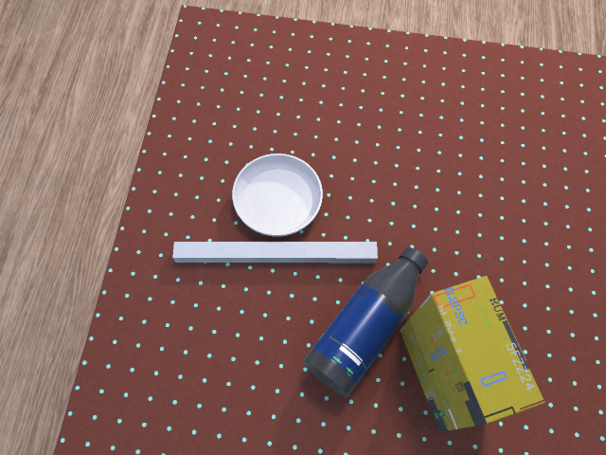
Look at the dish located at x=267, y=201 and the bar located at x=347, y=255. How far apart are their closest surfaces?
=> 0.7 centimetres
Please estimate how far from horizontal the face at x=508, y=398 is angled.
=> 0 deg
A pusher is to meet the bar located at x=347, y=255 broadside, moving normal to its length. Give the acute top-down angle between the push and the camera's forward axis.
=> 0 deg
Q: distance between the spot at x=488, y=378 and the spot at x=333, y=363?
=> 15.4 centimetres
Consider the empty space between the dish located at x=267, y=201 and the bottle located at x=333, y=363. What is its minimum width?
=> 9.2 centimetres
